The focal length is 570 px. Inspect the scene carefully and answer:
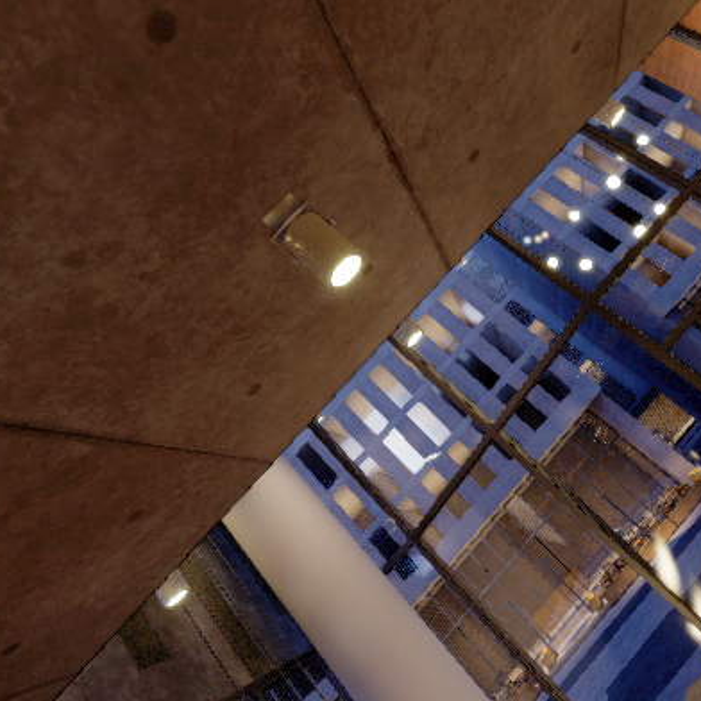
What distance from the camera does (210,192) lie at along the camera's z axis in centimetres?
172

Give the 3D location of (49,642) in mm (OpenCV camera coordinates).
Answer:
(-1381, 1334, 3011)

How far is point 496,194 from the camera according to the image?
3.04m

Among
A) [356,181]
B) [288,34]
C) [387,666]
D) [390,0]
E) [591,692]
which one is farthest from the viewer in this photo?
[591,692]

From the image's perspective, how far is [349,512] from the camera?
37567 mm

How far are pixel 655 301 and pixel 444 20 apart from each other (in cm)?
3132

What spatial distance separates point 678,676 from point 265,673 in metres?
9.45

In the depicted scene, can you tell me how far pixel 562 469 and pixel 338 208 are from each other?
37161 mm

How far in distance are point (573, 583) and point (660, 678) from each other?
67.6 feet

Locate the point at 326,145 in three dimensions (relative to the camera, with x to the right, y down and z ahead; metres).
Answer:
(-0.08, -0.71, 1.90)

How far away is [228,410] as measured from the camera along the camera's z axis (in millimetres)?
2667

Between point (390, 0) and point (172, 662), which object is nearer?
point (390, 0)

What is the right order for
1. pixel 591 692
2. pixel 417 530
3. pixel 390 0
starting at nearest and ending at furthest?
pixel 390 0 → pixel 417 530 → pixel 591 692

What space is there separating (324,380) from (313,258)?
137 cm

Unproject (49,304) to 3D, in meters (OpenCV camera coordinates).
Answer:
(-0.81, -0.14, 1.64)

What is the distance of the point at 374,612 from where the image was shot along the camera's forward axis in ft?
24.5

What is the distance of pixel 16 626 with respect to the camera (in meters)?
2.71

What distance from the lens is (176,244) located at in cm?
178

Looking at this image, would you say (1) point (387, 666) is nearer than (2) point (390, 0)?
No

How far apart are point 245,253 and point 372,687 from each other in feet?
21.9

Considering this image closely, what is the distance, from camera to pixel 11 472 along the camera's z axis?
201 centimetres

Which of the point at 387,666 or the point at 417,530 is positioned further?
the point at 417,530

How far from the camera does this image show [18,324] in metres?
1.62
